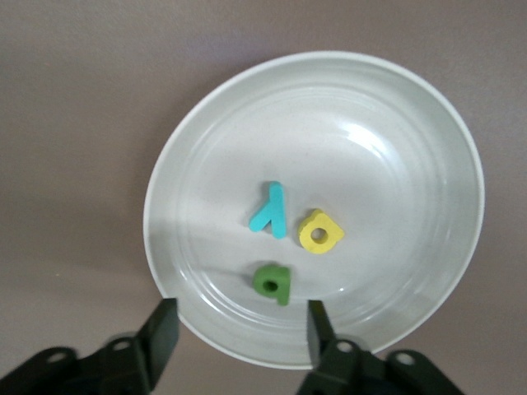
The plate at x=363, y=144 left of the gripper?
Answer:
no
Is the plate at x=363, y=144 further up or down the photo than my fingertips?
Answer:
up
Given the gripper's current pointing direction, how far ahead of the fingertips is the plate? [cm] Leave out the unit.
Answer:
3.5
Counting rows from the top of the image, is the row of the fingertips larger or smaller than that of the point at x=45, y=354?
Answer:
smaller
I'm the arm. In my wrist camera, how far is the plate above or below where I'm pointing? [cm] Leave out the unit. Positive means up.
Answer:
8.9
